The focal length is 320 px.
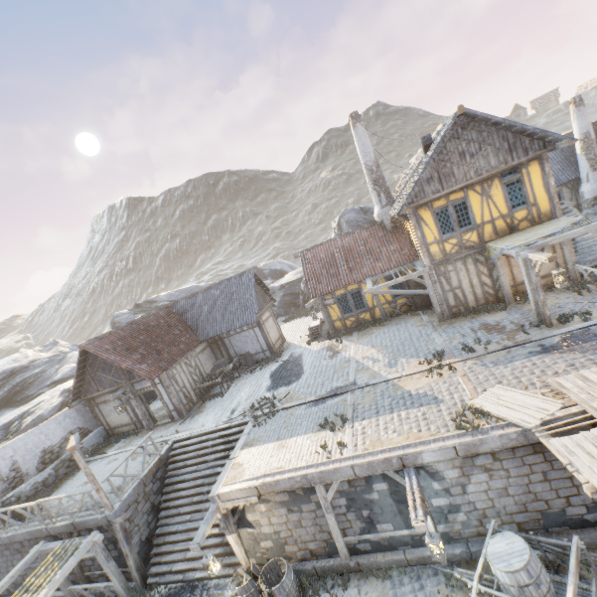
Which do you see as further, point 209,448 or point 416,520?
point 209,448

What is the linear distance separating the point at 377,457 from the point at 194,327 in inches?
645

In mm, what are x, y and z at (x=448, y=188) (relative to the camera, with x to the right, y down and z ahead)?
(6722, -4919, 14362)

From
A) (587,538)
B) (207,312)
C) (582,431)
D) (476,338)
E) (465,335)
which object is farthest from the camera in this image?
(207,312)

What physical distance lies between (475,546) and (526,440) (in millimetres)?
3388

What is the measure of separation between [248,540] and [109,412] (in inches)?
491

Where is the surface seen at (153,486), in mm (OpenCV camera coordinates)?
(-6339, 8226, 13714)

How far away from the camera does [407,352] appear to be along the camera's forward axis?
14.5 meters

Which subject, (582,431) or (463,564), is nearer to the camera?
(582,431)

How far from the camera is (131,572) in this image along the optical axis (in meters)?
11.8

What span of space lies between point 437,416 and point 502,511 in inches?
107

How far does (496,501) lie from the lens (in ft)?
27.7

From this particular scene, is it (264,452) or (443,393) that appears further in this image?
(264,452)

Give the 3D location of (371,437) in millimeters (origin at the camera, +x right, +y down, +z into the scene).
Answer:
(2297, 4416, 9972)

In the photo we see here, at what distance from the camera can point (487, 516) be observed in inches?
336

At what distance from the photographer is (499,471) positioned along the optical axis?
837 centimetres

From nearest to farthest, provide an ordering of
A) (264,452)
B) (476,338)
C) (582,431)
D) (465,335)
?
(582,431), (264,452), (476,338), (465,335)

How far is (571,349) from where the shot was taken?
10.2m

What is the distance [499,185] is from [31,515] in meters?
24.2

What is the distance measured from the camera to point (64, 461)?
16.7 metres

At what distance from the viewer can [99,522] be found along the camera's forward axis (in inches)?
467

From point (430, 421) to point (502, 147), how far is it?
11.8 meters

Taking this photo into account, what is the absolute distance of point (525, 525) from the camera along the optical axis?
27.3ft
